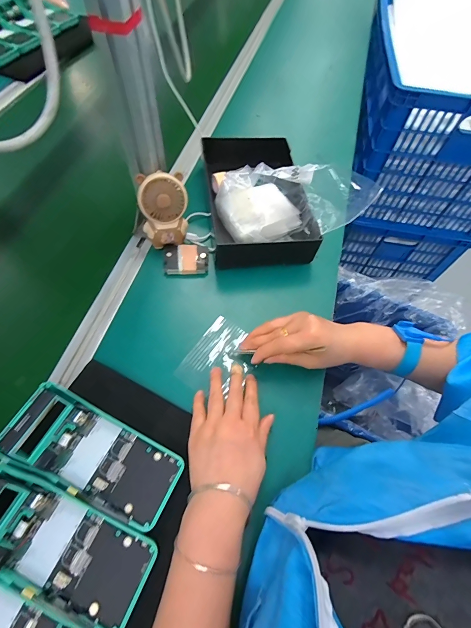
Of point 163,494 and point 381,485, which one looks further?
point 163,494

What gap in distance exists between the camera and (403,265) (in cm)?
115.0

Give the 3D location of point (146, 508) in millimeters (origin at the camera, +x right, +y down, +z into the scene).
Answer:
(-91, 199, 326)

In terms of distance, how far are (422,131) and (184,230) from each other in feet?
2.24

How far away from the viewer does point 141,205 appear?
45.7 cm

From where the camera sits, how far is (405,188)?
0.91 meters

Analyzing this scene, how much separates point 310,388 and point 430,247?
2.960 ft

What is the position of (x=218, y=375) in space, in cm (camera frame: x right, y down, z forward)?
(-2.2, 7.8, 40.3)

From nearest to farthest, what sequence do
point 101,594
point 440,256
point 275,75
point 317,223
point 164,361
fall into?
1. point 101,594
2. point 164,361
3. point 317,223
4. point 440,256
5. point 275,75

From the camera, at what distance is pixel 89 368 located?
1.319 feet

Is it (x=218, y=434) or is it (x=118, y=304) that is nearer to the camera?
(x=218, y=434)

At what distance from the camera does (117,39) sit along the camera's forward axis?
1.099ft

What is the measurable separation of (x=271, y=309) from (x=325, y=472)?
267 mm

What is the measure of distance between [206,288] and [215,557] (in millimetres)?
334

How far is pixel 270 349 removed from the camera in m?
0.39

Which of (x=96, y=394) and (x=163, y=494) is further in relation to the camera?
(x=96, y=394)

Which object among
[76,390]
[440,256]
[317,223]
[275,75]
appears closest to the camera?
[76,390]

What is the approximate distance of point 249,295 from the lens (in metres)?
0.51

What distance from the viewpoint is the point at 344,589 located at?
0.668 feet

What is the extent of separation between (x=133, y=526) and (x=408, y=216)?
3.472 feet

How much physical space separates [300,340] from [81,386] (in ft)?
0.88

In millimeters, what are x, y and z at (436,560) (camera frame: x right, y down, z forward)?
(121, 148, 191)

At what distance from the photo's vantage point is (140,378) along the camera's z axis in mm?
410
